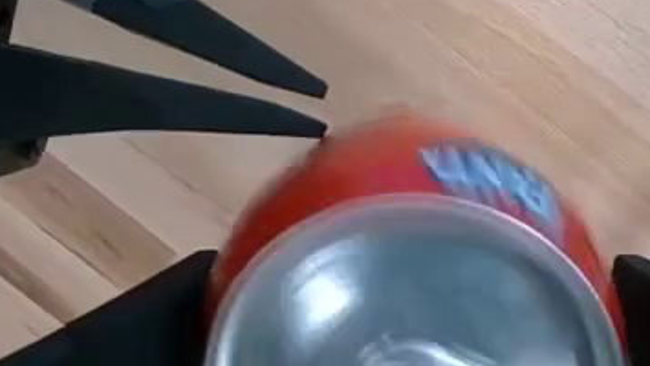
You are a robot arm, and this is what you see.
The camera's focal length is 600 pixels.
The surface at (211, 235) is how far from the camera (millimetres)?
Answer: 369 millimetres
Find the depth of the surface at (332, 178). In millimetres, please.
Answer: 90 millimetres
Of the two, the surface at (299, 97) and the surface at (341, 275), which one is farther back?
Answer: the surface at (299, 97)
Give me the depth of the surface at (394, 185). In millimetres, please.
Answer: 85 millimetres
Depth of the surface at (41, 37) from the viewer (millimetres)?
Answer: 208 millimetres
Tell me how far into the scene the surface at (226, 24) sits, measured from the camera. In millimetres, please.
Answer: 130 millimetres
